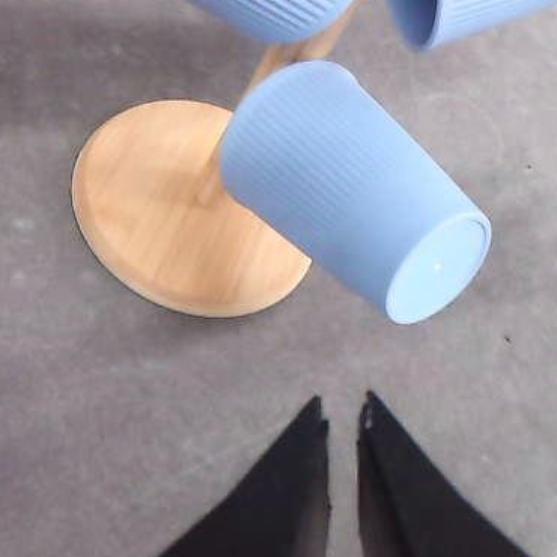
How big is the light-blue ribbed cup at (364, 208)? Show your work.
Actual span ≈ 12.1 cm
Edges: (250, 94), (453, 297)
Apparent span = √((453 - 250)² + (297 - 94)²) = 287 px
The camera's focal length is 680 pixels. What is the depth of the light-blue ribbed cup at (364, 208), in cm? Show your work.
Distance from the camera = focal length · actual span / apparent span = 680 · 12.1 / 287 = 28.7 cm
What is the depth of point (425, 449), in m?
0.415
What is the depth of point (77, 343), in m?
0.351
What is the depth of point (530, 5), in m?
0.311
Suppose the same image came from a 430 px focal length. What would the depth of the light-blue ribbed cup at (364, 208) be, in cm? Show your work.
Distance from the camera = focal length · actual span / apparent span = 430 · 12.1 / 287 = 18.1 cm
